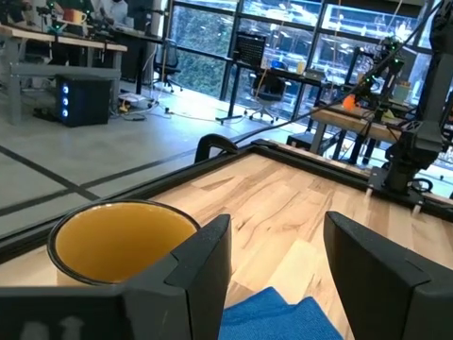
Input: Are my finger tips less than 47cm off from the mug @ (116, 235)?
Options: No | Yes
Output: Yes
